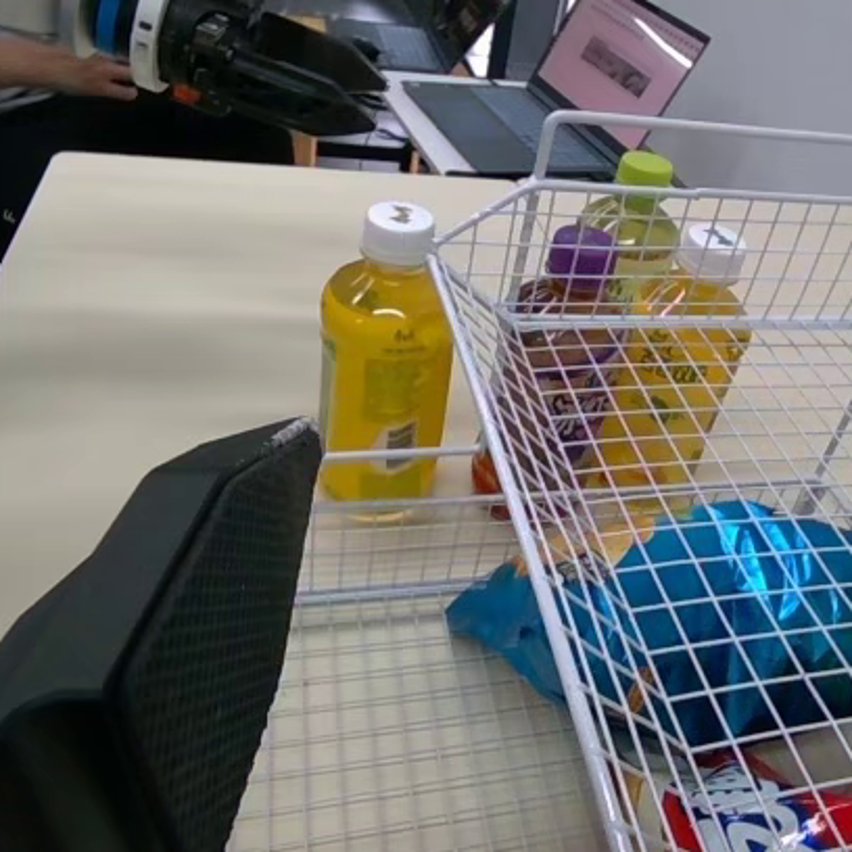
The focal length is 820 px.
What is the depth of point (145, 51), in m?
0.358
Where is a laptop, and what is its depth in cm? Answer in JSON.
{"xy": [623, 55], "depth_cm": 116.3}
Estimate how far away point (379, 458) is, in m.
0.323
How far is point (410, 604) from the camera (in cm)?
35.6
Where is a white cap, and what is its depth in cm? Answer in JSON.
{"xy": [399, 228], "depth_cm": 32.0}
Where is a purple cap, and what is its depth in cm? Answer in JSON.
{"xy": [581, 259], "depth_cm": 30.6}
